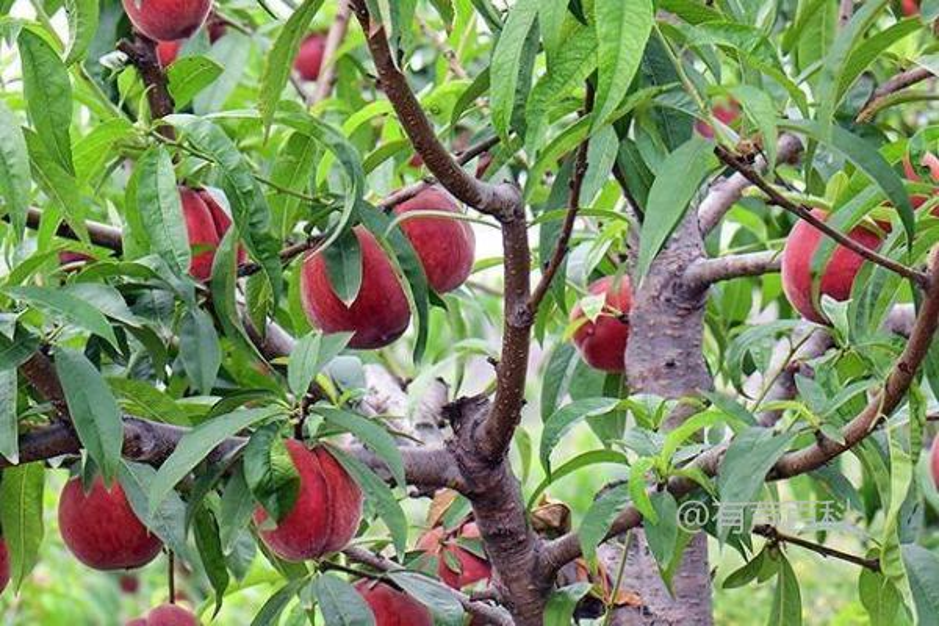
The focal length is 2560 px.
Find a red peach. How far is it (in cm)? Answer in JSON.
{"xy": [315, 507], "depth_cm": 165.9}
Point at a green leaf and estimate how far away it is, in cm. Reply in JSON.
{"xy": [238, 194], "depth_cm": 156.6}
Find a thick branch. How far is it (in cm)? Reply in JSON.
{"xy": [568, 215], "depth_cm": 150.1}
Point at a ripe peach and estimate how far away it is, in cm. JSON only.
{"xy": [368, 304], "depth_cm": 174.0}
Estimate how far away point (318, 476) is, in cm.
166.7
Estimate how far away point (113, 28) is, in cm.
203.4
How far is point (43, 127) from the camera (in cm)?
155.4
